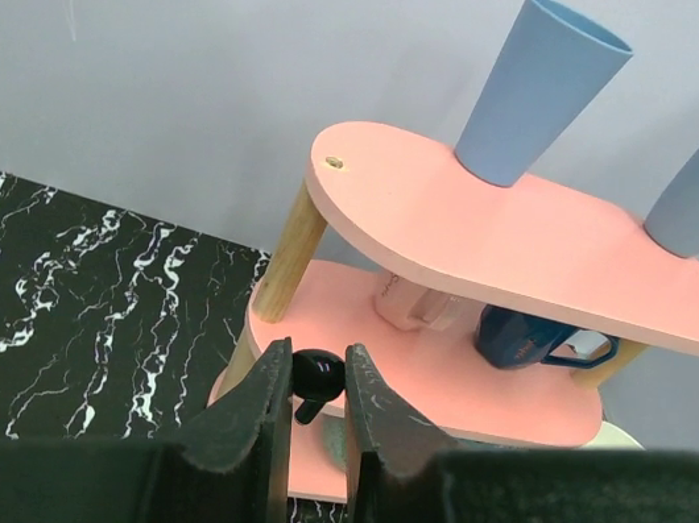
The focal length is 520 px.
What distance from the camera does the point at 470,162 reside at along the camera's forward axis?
441 mm

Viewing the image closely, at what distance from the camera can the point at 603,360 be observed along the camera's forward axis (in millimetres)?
483

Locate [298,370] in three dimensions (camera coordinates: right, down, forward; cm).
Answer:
(-1.5, 3.2, 14.7)

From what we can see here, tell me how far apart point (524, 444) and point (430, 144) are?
11.49 inches

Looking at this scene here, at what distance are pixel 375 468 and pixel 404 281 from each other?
401 millimetres

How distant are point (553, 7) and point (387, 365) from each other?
0.325m

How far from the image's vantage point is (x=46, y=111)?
0.656 m

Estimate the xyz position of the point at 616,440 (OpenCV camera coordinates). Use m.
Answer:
(0.374, 0.252, 0.721)

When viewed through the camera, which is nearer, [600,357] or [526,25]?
[526,25]

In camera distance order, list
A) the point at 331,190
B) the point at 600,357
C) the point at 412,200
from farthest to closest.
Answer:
the point at 600,357 → the point at 412,200 → the point at 331,190

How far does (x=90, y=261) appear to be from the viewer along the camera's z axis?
0.667 metres

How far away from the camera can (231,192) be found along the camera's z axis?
744 millimetres

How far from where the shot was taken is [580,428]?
0.522 m

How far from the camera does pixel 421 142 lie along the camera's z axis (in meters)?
0.452

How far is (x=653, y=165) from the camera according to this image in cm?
71.3

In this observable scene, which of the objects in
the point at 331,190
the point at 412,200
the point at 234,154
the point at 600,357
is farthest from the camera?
the point at 234,154

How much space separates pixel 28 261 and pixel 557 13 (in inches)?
25.07

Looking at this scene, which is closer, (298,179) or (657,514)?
(657,514)

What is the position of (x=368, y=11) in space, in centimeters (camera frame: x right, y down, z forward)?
(2.0, -27.5, 57.7)

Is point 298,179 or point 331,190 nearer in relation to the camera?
point 331,190

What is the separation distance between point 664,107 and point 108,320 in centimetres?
73.4

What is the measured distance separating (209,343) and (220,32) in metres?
0.374

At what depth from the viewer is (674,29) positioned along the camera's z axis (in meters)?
0.595
